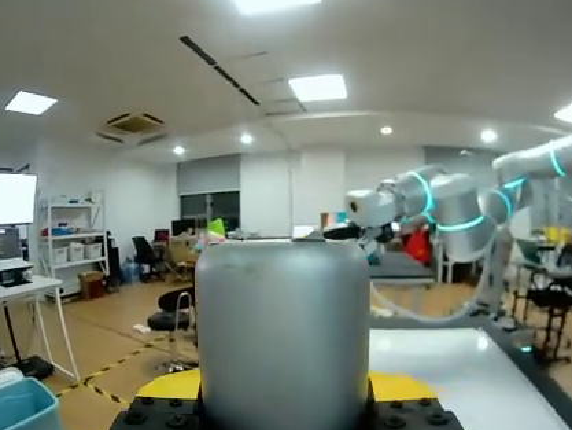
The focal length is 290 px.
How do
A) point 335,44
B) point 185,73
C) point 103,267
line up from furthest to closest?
point 103,267, point 185,73, point 335,44

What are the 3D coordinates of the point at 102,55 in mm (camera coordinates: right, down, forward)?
(-1662, -1512, 1971)

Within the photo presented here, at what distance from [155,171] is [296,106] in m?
3.415

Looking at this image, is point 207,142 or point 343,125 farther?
point 207,142

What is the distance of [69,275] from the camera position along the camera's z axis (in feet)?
11.783

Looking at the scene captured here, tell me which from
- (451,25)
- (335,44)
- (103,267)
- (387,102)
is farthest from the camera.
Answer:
(103,267)

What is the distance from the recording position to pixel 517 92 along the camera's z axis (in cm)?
242.1

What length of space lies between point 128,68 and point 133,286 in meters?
3.552

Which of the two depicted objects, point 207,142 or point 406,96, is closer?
point 406,96

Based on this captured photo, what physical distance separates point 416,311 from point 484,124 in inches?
145.46

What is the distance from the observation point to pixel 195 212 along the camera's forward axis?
5.768 metres

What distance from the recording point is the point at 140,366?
5.907 feet

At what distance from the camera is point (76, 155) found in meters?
3.908

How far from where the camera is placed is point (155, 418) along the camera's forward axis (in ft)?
0.201

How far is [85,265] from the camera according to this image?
394.4 cm

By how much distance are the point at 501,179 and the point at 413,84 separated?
275.4 centimetres

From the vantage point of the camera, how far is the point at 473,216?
48.9cm

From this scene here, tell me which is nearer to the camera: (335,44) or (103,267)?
(335,44)

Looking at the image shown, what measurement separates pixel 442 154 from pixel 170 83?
177.24 inches

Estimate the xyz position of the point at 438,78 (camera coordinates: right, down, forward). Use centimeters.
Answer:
(165.2, -155.8, 265.4)

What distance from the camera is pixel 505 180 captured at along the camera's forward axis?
0.648 metres

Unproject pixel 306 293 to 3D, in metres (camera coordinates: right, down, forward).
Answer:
(0.005, 0.019, 0.067)

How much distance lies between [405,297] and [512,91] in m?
2.896
